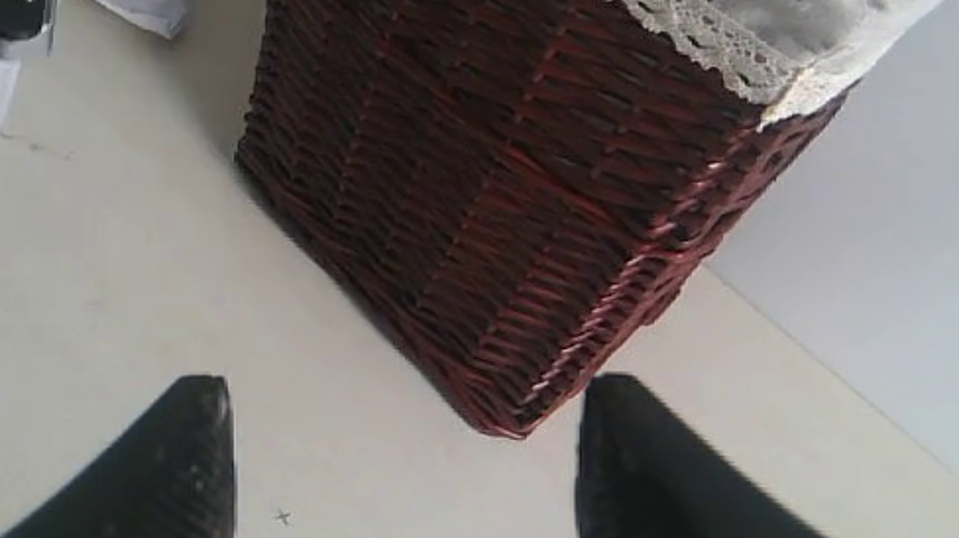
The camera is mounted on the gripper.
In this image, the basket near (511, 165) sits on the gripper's right.
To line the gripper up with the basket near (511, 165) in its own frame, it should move 5.8 cm right and 8.7 cm down.
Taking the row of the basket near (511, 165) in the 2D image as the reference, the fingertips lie below it.
